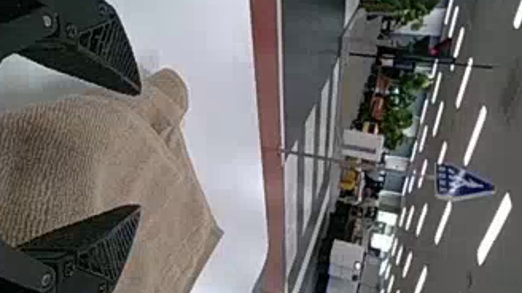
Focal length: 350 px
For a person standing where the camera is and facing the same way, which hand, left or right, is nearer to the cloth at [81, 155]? left
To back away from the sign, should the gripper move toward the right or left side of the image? left
